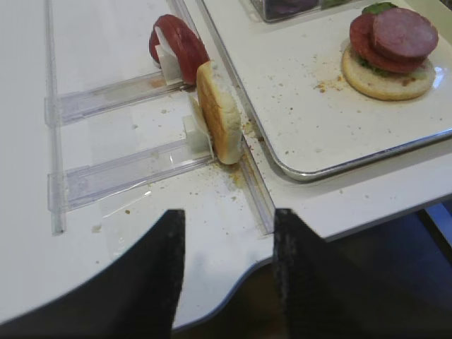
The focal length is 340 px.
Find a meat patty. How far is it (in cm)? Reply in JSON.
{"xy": [404, 37], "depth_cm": 32.8}
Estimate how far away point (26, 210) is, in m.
0.299
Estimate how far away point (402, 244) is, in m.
1.071
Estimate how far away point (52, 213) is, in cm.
29.5
